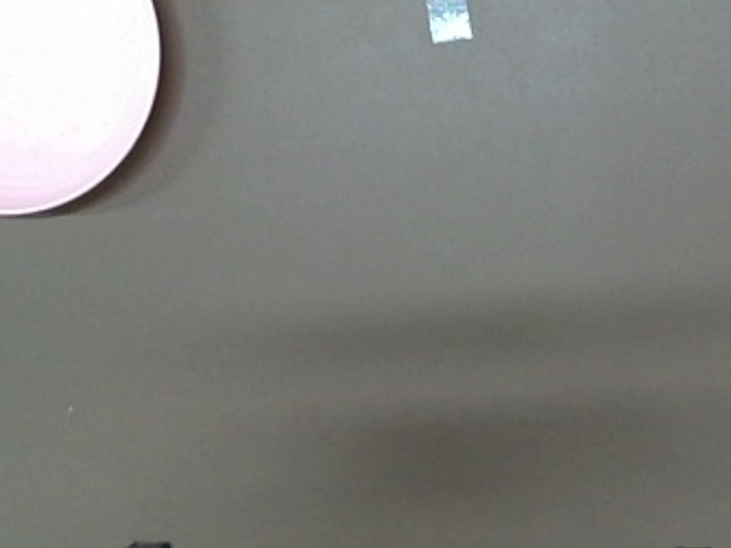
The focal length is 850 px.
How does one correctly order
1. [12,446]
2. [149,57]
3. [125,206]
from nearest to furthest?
1. [149,57]
2. [125,206]
3. [12,446]

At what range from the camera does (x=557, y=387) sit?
1.748 feet

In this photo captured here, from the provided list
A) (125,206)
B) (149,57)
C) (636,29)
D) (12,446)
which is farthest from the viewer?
(12,446)

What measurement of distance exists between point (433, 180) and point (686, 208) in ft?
0.52

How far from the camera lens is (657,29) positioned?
48.9 centimetres

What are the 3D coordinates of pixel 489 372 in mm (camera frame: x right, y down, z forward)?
(80, 63, 538)

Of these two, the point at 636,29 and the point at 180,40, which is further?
the point at 180,40

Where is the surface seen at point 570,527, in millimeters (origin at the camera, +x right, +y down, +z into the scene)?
(135, 166, 546)

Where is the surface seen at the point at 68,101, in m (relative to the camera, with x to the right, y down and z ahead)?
(-0.182, -0.107, 0.548)

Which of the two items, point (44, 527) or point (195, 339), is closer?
point (195, 339)

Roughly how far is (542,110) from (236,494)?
0.32 m

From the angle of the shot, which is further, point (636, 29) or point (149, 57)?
point (149, 57)

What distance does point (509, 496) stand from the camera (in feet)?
1.80

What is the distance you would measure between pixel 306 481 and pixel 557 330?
192 millimetres

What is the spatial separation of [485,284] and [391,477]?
141 mm

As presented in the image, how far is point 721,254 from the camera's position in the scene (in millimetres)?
504

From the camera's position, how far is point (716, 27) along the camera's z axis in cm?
48.3

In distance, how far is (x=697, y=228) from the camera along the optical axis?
0.50 metres

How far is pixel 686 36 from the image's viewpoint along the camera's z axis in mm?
487

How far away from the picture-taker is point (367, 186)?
1.747 ft

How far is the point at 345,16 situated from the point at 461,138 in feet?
0.34

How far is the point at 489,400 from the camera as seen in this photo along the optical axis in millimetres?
541

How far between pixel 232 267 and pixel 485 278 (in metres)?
0.16
